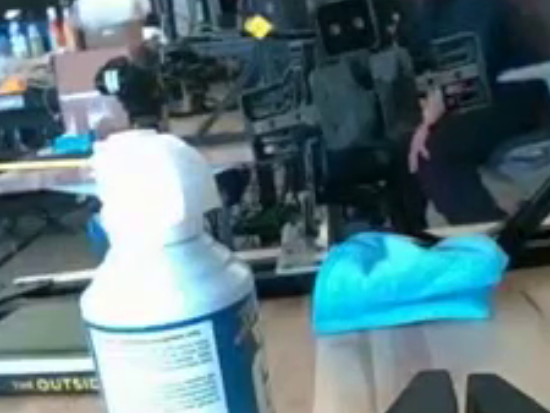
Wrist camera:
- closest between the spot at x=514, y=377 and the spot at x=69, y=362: the spot at x=514, y=377
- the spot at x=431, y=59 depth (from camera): 61.3 cm
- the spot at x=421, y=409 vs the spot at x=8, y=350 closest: the spot at x=421, y=409
